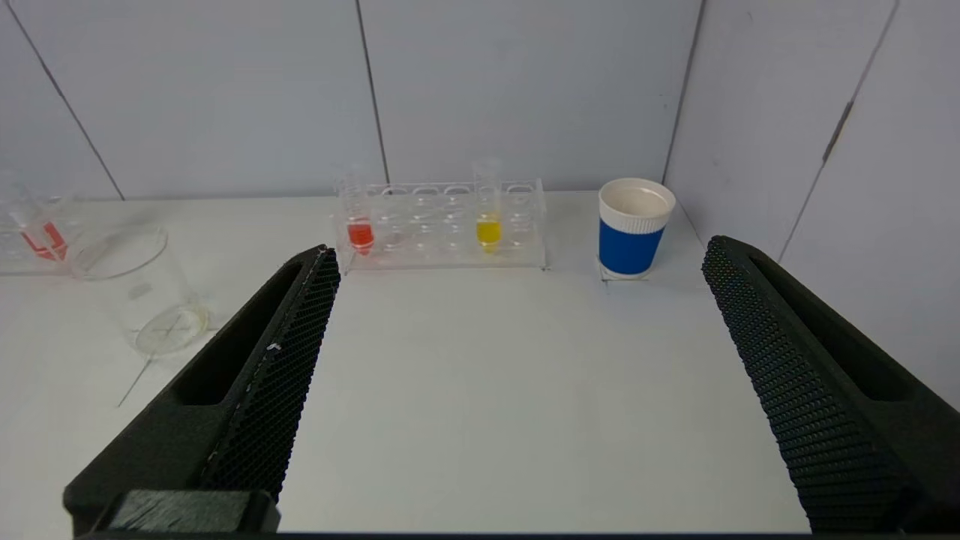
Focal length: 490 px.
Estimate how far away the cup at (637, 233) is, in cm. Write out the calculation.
Physical span ≈ 10.7 cm
Opposite edges: (637, 178), (637, 277)
Apparent span = 277 - 178 = 99 px
Depth = focal length · physical span / apparent span = 490 · 10.7 / 99 = 53.0 cm
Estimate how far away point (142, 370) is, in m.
0.465
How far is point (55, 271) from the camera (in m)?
0.580
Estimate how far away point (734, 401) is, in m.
0.419
